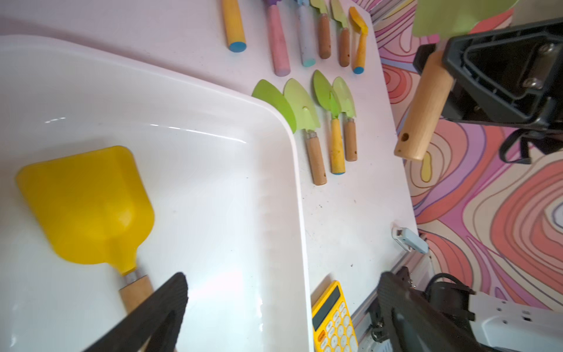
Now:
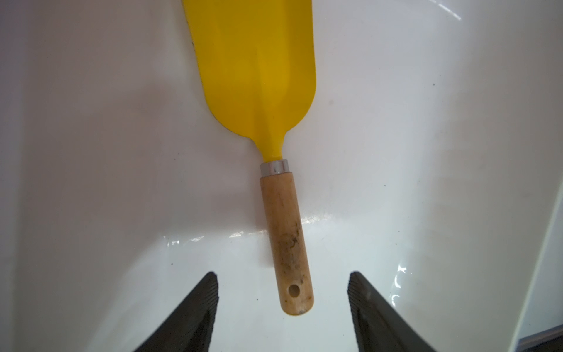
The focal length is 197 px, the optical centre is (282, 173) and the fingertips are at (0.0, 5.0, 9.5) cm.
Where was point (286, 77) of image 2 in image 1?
[131, 208]
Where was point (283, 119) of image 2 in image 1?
[134, 239]
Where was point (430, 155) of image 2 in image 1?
[257, 219]
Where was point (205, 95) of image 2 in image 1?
[55, 249]
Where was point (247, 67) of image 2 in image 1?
[95, 212]
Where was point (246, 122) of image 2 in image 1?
[100, 252]
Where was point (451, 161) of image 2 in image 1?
[268, 220]
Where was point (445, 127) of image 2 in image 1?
[261, 200]
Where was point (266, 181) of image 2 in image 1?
[123, 291]
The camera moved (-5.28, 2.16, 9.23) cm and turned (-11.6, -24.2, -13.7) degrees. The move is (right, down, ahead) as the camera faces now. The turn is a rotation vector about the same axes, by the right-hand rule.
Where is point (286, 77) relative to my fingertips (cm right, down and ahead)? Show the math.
Match in image 1: (131, 208)
Lens distortion: small, but non-square pixels can throw off triangulation
Estimated depth ≈ 11.4 cm
Right of the camera ≈ 0.2 cm
Down from the camera ≈ -5.2 cm
Offset = (right, down, depth) - fingertips = (0.2, -5.2, 11.4) - (0.0, 5.0, 9.5) = (0.2, -10.2, 1.9) cm
Between the fingers? no
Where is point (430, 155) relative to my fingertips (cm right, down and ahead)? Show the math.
Match in image 1: (257, 219)
Lens distortion: small
Without the rotation = (257, 219) rotated by (11.6, 24.2, 13.7) degrees = (336, 182)
Shift in x = 336 - 430 = -94 px
Pixels from centre = 336 - 282 = 54 px
Depth = (focal length * move right - pixels from centre * move ahead) / shift = (197 * (-5.28) - 54 * 9.23) / (-94) = (-1040.16 - 498.42) / (-94) = -1538.58 / (-94) = 16.4 cm
Right of the camera = (x - centre x) * depth / focal length = (430 - 282) * 16.4 / 197 = 12.3 cm
Down from the camera = (y - centre y) * depth / focal length = (155 - 173) * 16.4 / 197 = -1.5 cm
Offset = (right, down, depth) - fingertips = (12.3, -1.5, 16.4) - (0.0, 5.0, 9.5) = (12.3, -6.5, 6.9) cm
Between the fingers? no
